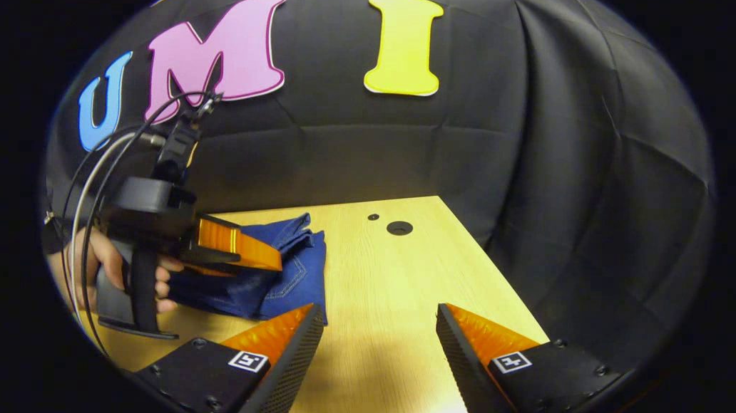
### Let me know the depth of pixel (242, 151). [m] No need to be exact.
about 0.43 meters

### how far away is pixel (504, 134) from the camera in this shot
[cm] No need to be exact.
about 48 centimeters

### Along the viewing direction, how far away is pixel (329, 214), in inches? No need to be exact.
about 21 inches

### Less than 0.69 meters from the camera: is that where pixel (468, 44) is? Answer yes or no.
yes

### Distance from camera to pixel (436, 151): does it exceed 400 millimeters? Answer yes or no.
yes

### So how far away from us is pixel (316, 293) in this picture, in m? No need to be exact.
about 0.29 meters

